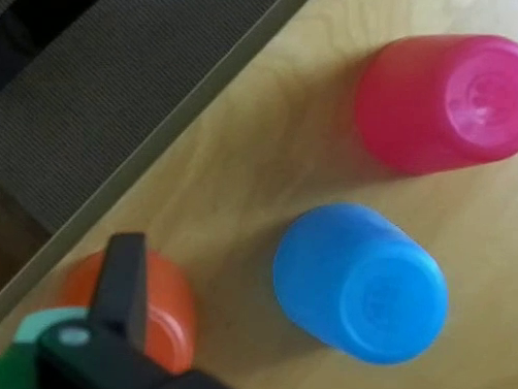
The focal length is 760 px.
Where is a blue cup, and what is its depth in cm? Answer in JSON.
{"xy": [357, 278], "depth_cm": 33.2}
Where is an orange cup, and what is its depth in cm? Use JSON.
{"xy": [169, 332], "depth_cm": 33.7}
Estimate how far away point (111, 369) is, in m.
0.10
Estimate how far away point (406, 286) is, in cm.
33.4
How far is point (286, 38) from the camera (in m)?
0.41
